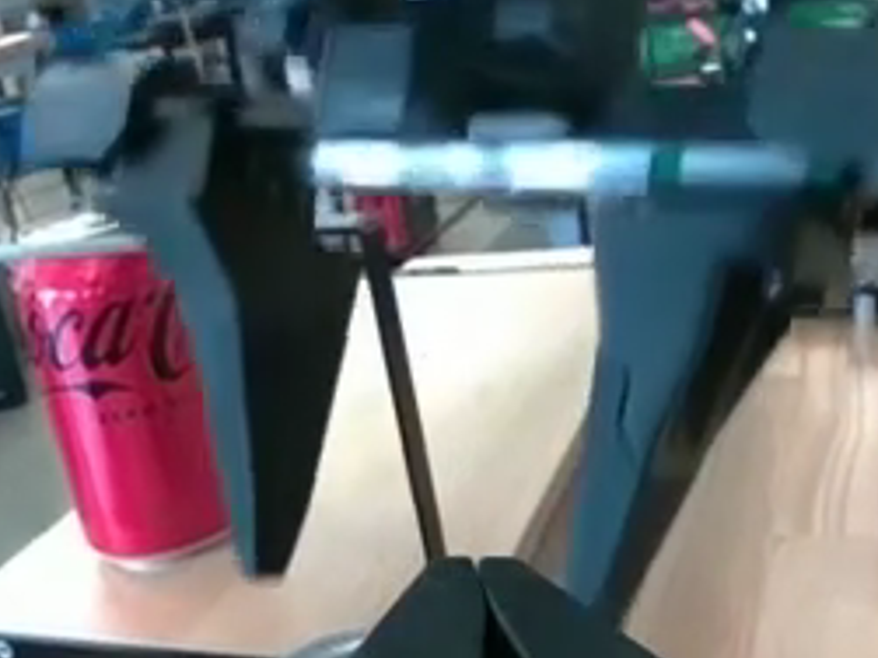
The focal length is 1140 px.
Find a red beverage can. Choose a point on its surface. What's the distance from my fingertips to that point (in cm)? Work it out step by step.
Where the fingertips would meet: pixel (483, 613), depth ≈ 11.0 cm
Red beverage can: pixel (103, 323), depth ≈ 37.6 cm
Ahead = object depth - fingertip depth = 37.6 - 11.0 = 26.6 cm
Right of the fingertips ≈ -10.1 cm
Down from the fingertips ≈ -5.0 cm
Total distance = sqrt(ahead^2 + right^2 + down^2) = sqrt(26.6^2 + (-10.1)^2 + (-5.0)^2) = 28.9 cm
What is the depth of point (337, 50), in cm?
18.6
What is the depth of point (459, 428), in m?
0.48
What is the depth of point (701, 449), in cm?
18.8
